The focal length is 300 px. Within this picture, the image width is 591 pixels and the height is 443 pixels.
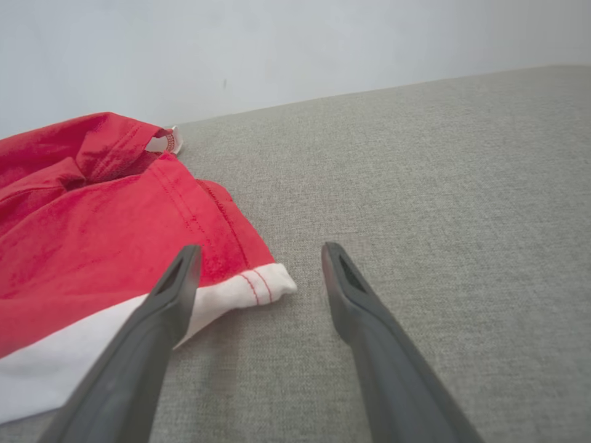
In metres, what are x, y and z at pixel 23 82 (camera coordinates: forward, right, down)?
(0.520, -0.497, -0.257)

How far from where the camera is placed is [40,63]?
0.504 meters

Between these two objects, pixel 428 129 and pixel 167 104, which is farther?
pixel 167 104

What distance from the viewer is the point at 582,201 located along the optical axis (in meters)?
0.167

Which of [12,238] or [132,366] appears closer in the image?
[132,366]

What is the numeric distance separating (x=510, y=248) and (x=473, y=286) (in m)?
0.032

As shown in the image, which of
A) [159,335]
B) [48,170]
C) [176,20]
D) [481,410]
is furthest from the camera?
[176,20]

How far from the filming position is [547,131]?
0.740ft

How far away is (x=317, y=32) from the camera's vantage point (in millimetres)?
489

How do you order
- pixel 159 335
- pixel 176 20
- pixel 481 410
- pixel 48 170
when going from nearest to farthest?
pixel 159 335, pixel 481 410, pixel 48 170, pixel 176 20

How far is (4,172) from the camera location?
0.728 feet

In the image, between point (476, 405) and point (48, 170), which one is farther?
point (48, 170)

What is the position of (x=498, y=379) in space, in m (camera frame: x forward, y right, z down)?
(0.106, 0.072, 0.056)

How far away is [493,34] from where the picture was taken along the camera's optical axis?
0.490m

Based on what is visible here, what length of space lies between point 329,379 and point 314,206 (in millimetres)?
102

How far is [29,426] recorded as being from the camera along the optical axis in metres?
0.110

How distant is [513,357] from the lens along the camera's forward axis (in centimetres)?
11.1

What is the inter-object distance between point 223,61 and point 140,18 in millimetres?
141

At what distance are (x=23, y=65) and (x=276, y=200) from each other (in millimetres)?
622

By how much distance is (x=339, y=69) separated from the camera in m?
0.517

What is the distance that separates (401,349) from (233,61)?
1.787 ft

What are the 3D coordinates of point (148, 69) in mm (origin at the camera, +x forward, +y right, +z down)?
(515, -251, -260)

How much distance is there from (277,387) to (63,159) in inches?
8.80
